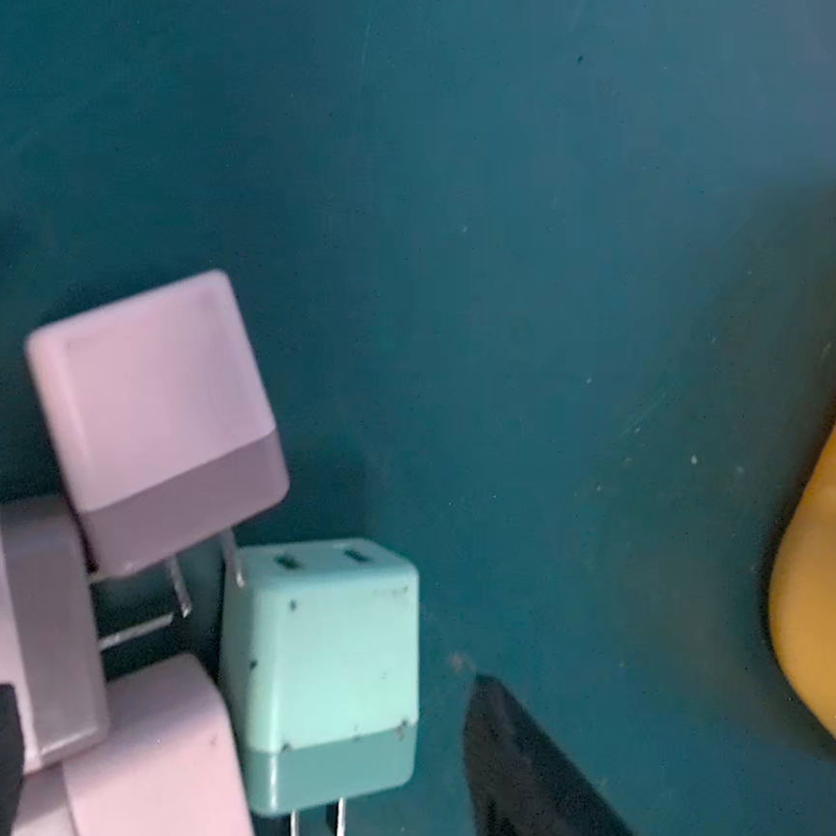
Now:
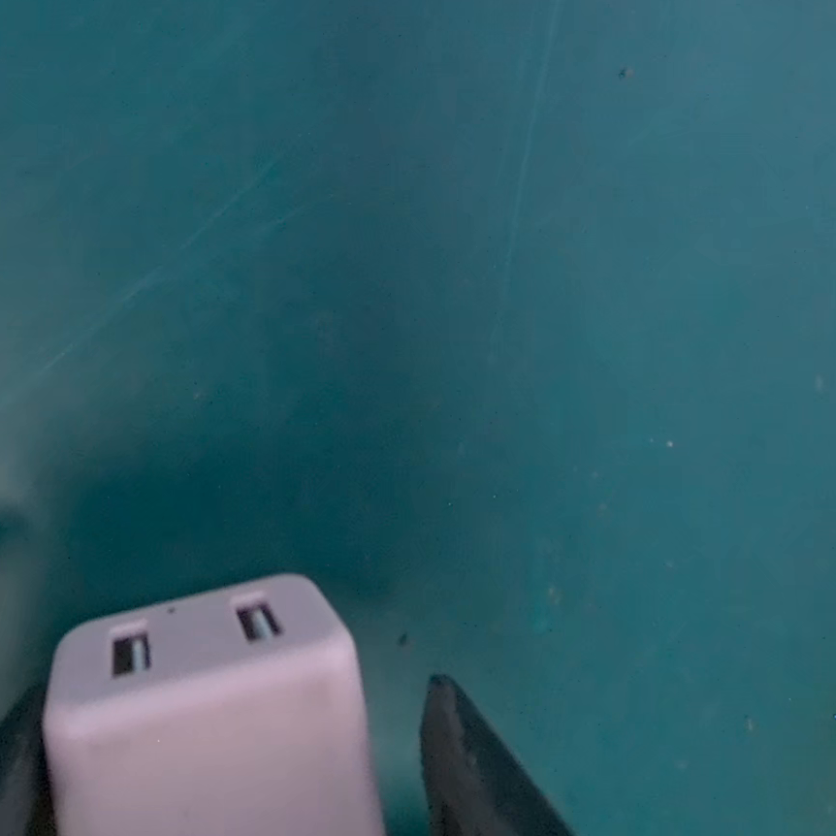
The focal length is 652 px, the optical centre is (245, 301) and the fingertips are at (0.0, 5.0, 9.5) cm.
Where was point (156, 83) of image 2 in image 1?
out of view
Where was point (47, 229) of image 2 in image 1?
[49, 28]
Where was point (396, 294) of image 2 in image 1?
[285, 106]
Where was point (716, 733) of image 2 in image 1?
[502, 434]
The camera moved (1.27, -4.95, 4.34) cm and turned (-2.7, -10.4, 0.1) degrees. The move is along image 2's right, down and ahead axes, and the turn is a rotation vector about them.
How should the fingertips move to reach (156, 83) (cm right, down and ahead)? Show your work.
Match in image 1: out of view, so can't triangulate
Depth ≈ 9.4 cm
Right of the camera ≈ -1.3 cm
Down from the camera ≈ -3.0 cm
From the fingertips = (right, down, depth) - fingertips = (-1.3, -3.0, 9.4) - (0.0, 5.0, 9.5) = (-1.3, -8.0, -0.1) cm
Between the fingers? no
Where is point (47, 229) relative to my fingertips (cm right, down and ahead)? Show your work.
Match in image 1: (49, 28)
Lens distortion: small, but non-square pixels can throw off triangulation
Depth ≈ 9.3 cm
Right of the camera = (x - centre x) * depth / focal length = (47 - 245) * 9.3 / 652 = -2.8 cm
Down from the camera = (y - centre y) * depth / focal length = (229 - 301) * 9.3 / 652 = -1.0 cm
From the fingertips = (right, down, depth) - fingertips = (-2.8, -1.0, 9.3) - (0.0, 5.0, 9.5) = (-2.8, -6.0, -0.2) cm
Between the fingers? no
